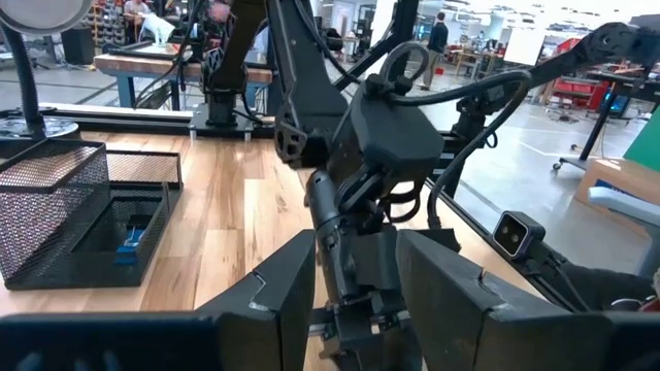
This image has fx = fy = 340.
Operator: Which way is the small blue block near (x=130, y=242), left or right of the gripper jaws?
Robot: Looks like left.
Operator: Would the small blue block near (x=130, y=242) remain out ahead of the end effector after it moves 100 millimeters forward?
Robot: Yes.
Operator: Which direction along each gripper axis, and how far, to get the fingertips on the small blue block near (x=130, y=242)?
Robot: Go 225 millimeters to the left, 119 millimeters down and 214 millimeters forward.
